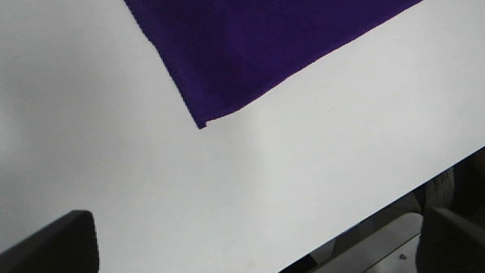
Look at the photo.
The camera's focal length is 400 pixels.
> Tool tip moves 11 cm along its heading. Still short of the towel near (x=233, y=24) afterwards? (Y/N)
Y
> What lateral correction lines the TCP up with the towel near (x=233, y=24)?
left: 13 mm
